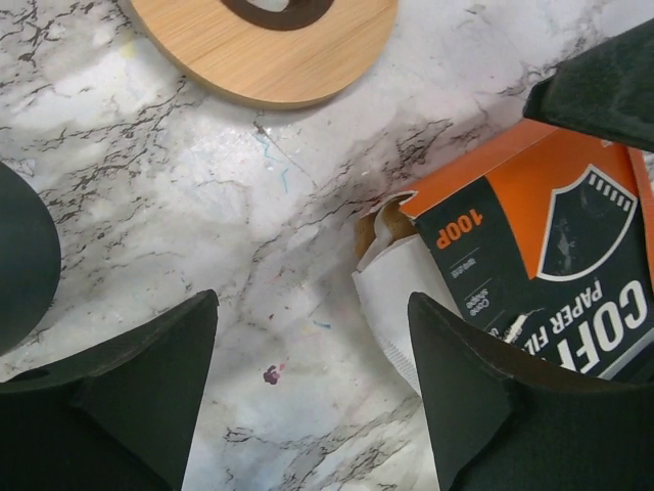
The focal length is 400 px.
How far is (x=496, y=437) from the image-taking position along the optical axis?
0.235 ft

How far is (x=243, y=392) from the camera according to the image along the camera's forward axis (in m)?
0.20

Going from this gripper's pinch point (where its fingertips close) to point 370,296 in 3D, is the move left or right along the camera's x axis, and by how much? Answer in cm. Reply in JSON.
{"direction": "right", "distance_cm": 2.4}

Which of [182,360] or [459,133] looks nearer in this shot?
[182,360]

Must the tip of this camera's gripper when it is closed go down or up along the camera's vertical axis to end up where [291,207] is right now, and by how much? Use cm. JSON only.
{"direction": "up", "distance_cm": 4.0}

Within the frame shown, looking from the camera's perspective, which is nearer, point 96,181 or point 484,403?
point 484,403

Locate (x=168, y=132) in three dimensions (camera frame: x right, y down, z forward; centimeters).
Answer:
(-7.2, -5.2, 17.7)

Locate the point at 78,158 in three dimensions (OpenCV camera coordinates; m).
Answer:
(-0.105, -0.039, 0.166)

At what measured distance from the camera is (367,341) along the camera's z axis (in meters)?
0.22

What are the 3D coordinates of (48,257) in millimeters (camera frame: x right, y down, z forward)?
(-110, 3, 155)

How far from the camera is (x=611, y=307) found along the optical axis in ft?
0.70

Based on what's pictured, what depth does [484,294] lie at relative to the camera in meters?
0.18

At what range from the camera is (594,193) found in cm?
19.6

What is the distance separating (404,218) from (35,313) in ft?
0.52

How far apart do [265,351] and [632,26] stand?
329 mm

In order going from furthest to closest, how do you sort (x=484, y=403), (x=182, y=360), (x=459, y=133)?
1. (x=459, y=133)
2. (x=182, y=360)
3. (x=484, y=403)

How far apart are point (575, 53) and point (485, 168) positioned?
15.3 cm

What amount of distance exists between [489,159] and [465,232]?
42 mm

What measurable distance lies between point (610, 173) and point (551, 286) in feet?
0.22

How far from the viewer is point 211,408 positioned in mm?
193

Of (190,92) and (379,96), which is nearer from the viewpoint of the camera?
(190,92)

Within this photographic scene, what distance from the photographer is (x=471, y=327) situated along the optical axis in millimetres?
106

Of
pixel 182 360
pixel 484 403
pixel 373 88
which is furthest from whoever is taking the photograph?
pixel 373 88

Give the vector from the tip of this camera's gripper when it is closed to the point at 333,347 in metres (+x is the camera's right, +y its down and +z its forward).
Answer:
(0.008, 0.033, 0.065)

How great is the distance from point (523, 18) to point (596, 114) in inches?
8.15

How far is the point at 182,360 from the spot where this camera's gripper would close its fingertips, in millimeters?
52

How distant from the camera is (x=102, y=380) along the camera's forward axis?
74 millimetres
